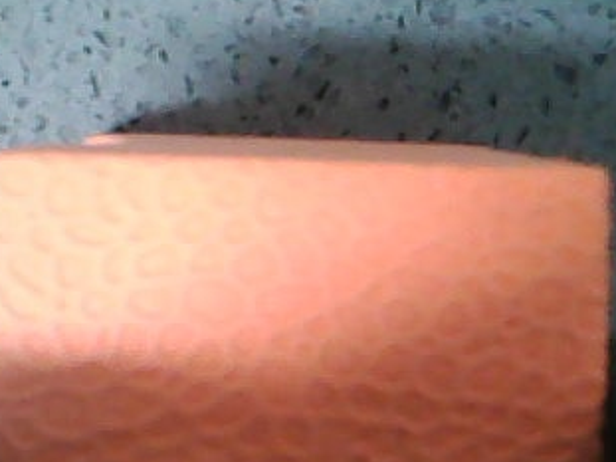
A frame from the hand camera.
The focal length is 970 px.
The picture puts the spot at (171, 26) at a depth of 14.9 centimetres.
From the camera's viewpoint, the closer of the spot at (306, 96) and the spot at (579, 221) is the spot at (579, 221).
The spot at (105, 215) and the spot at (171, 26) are 6.8 centimetres apart.
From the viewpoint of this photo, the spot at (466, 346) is 9.0 centimetres away.
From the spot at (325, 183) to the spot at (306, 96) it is 6.4 centimetres.
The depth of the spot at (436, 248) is 8.9 centimetres.
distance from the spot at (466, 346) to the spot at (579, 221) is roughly 1.6 centimetres
